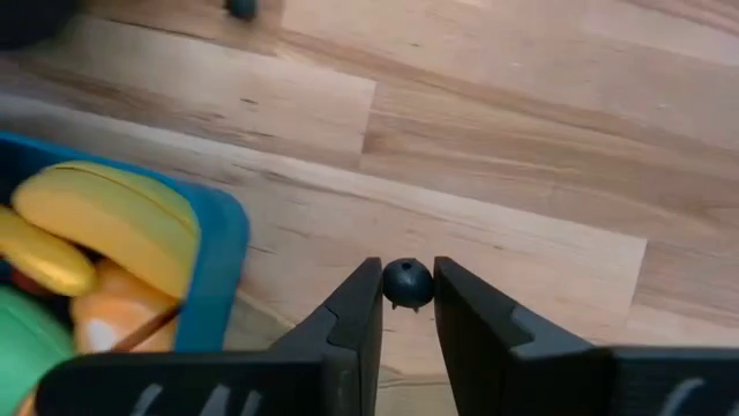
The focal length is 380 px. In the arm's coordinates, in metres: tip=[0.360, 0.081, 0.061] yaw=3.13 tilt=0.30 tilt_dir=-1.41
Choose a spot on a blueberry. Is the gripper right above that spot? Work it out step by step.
Blueberry: at (407, 276)
Where the gripper would land: (413, 272)
Gap right in the picture ≈ -0.002 m
Gap up in the picture ≈ 0.001 m
Picture right, in the arm's axes = (cos(yaw), sin(yaw)) = (cos(3.13), sin(3.13)) = (-1.000, 0.012)
Picture up, in the arm's axes = (-sin(yaw), cos(yaw)) = (-0.012, -1.000)
Move = gap right × picture right + gap up × picture up = -0.002 × (-1.000, 0.012) + 0.001 × (-0.012, -1.000) = (0.002, -0.001) m
Target = tip + move = (0.360, 0.081) + (0.002, -0.001) = (0.362, 0.080) m
Distance to move = √(0.002² + (-0.001)²) = 0.002 m
Lined up (within 0.02 m)? 0.002 < 0.02, so yes
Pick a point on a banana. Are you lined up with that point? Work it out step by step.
Banana: at (94, 202)
Where the gripper would land: (413, 272)
Gap right in the picture ≈ -0.122 m
Gap up in the picture ≈ 0.019 m
Picture right, in the arm's axes = (cos(yaw), sin(yaw)) = (cos(3.13), sin(3.13)) = (-1.000, 0.012)
Picture up, in the arm's axes = (-sin(yaw), cos(yaw)) = (-0.012, -1.000)
Move = gap right × picture right + gap up × picture up = -0.122 × (-1.000, 0.012) + 0.019 × (-0.012, -1.000) = (0.122, -0.020) m
Target = tip + move = (0.360, 0.081) + (0.122, -0.020) = (0.482, 0.061) m
Distance to move = √(0.122² + (-0.020)²) = 0.124 m
Lined up (within 0.02 m)? 0.124 ≥ 0.02, so no
